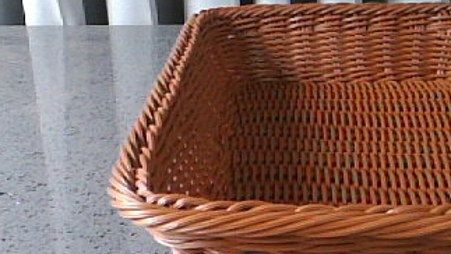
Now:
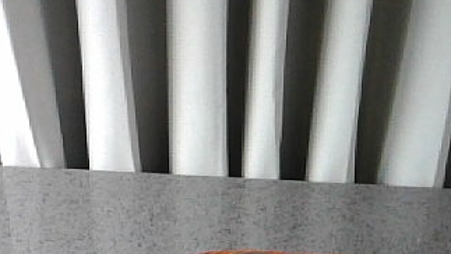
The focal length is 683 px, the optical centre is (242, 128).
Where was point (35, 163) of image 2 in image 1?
[58, 21]
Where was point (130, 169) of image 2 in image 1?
[148, 20]
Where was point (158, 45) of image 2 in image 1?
out of view
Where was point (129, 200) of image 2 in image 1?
[148, 38]
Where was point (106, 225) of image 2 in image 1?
[127, 50]
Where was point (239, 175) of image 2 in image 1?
hidden
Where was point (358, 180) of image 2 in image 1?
hidden
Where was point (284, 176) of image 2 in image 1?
hidden
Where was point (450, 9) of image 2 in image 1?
out of view
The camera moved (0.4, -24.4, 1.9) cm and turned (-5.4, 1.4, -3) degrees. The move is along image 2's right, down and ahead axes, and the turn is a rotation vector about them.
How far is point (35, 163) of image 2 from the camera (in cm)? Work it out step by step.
In image 1: (58, 21)
Lens distortion: small
Without the rotation = (58, 21) rotated by (5.4, -1.4, 3) degrees = (44, -57)
Disparity in y = -57 - 163 = -220 px
Pixels from centre = -57 - 128 = -185 px
Depth = (focal length · move down - pixels from centre · move ahead) / disparity = (683 · (-24.4) - (-185) · 1.9) / (-220) = (-16665.2 - (-351.5)) / (-220) = -16313.7 / (-220) = 74.2 cm
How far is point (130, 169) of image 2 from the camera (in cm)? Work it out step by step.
In image 1: (148, 20)
Lens distortion: small
Without the rotation = (148, 20) rotated by (5.4, -1.4, 3) degrees = (137, -53)
Disparity in y = -53 - 169 = -222 px
Pixels from centre = -53 - 128 = -181 px
Depth = (focal length · move down - pixels from centre · move ahead) / disparity = (683 · (-24.4) - (-181) · 1.9) / (-222) = (-16665.2 - (-343.9)) / (-222) = -16321.3 / (-222) = 73.5 cm
